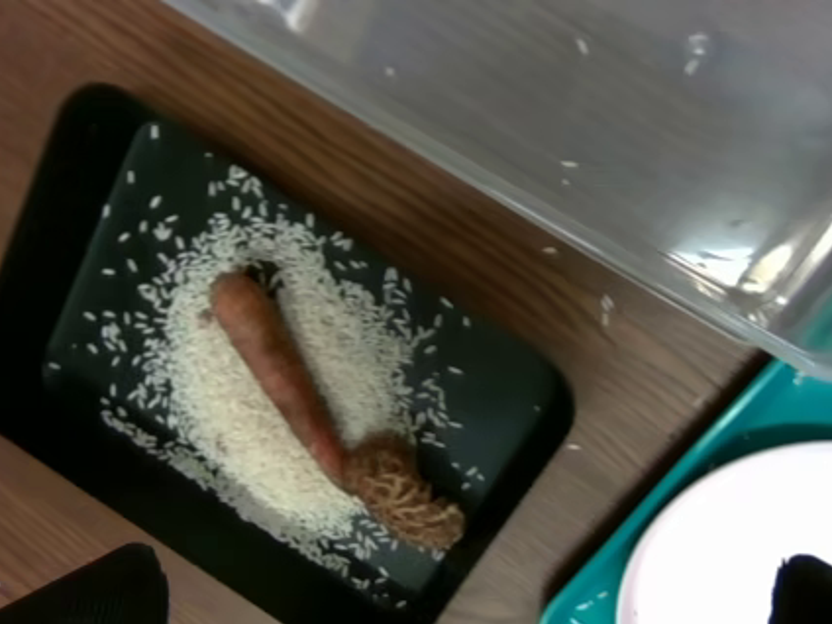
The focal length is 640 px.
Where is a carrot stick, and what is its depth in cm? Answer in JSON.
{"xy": [248, 314], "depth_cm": 30.4}
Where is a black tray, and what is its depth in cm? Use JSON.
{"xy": [30, 395], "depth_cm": 34.7}
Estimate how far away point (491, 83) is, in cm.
28.8
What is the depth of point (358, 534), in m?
0.344
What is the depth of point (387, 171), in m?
0.308
